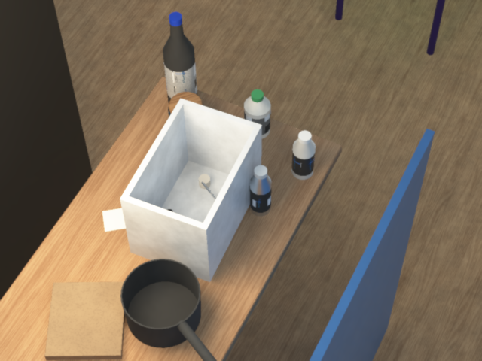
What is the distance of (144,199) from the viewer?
222.4 centimetres

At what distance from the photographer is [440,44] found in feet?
12.368

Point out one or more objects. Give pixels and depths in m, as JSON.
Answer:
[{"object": "bottle", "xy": [178, 59], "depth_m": 2.377}]

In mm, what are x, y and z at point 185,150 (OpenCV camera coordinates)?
(-132, -73, 2392)

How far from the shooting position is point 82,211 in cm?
236.0

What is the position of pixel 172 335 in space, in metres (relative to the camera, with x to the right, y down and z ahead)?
(-0.146, 0.329, 2.112)

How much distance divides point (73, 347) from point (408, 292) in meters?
1.356

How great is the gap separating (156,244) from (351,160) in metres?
1.390

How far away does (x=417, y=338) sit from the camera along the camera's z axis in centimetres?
306.9

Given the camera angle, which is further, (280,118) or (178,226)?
(280,118)

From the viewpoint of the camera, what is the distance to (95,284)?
2.224 metres

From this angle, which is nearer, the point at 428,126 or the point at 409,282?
the point at 409,282

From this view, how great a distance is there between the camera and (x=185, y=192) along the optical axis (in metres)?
2.385

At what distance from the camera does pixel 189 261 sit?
2.209m

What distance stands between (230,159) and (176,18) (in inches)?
13.79

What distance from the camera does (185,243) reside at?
2.150 metres

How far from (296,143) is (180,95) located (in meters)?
0.318

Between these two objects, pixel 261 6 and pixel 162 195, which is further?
pixel 261 6
